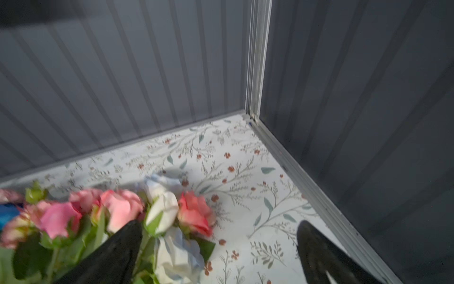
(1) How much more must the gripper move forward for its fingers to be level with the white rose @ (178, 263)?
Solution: 0.051 m or so.
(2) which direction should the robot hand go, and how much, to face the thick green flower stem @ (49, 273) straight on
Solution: The offset is 0.232 m left and 0.168 m down.
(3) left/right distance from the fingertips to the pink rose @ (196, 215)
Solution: For the pink rose @ (196, 215): 0.032 m left.
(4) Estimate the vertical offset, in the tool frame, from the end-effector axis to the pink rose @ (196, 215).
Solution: The up/down offset of the pink rose @ (196, 215) from the tool axis, in the gripper's own frame, is 0.119 m down.
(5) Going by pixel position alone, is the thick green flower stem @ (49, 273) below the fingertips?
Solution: Yes.
